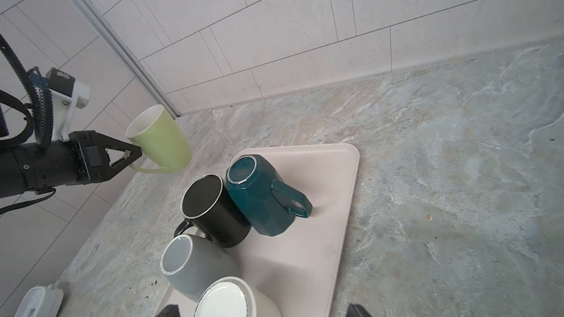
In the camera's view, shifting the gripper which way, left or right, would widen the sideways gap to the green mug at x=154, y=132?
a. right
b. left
a. right
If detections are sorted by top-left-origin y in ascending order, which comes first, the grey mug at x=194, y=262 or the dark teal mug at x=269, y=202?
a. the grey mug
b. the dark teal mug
b. the dark teal mug
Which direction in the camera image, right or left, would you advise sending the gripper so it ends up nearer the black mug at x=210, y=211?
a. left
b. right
a. left
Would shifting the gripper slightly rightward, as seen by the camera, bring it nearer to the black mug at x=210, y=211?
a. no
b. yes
a. no
